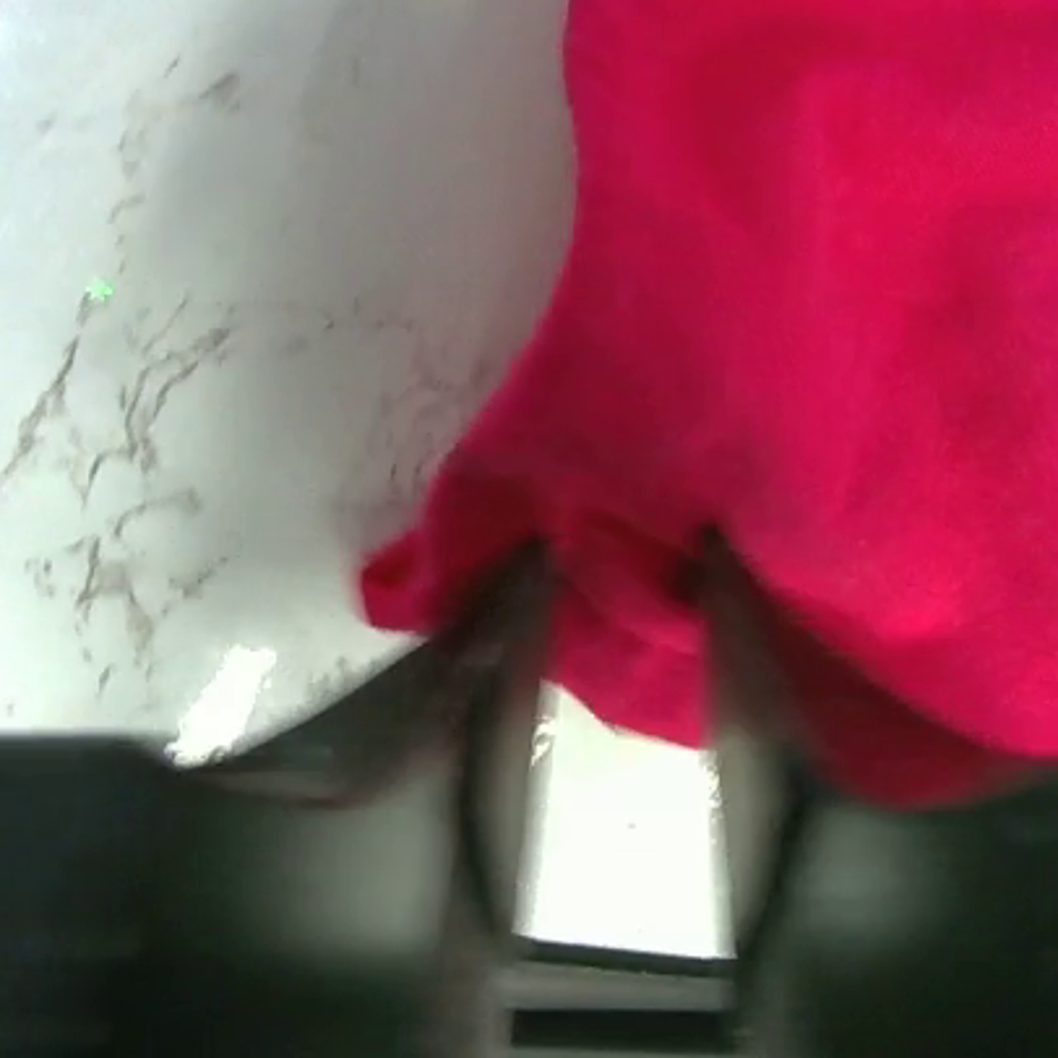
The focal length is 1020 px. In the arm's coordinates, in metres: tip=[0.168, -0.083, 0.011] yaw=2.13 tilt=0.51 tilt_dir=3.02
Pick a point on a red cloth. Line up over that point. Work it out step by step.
Red cloth: at (1007, 277)
Spot straight below the gripper: (617, 564)
Offset right in the image ≈ 0.055 m
Offset up in the image ≈ 0.040 m
Image right, in the arm's axes = (cos(yaw), sin(yaw)) = (cos(2.13), sin(2.13)) = (-0.531, 0.848)
Image up, in the arm's axes = (-sin(yaw), cos(yaw)) = (-0.848, -0.531)
Move = offset right × image right + offset up × image up = 0.055 × (-0.531, 0.848) + 0.040 × (-0.848, -0.531) = (-0.063, 0.025) m
New position = tip + move = (0.168, -0.083) + (-0.063, 0.025) = (0.105, -0.058) m
Length of the move = √((-0.063)² + 0.025²) = 0.068 m
Lined up already (within 0.02 m)? 0.068 ≥ 0.02, so no
